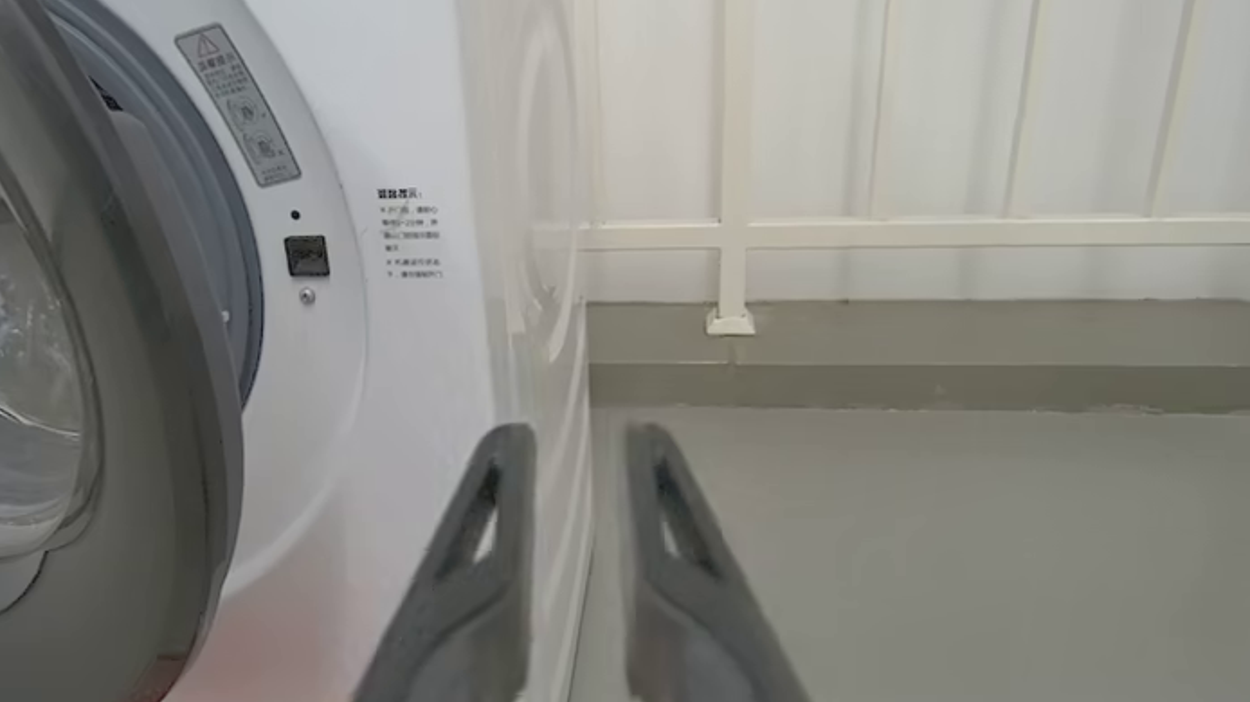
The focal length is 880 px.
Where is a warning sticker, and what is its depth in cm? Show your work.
Pixel: (217, 65)
Endpoints: (197, 30), (285, 181)
Apparent size = √((285 - 197)² + (181 - 30)²) = 175 px
True size ≈ 8.2 cm
Depth = focal length × true size / apparent size = 880 × 8.2 / 175 = 41.2 cm
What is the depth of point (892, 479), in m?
1.006
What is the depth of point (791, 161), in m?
1.232
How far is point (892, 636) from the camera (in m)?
0.773
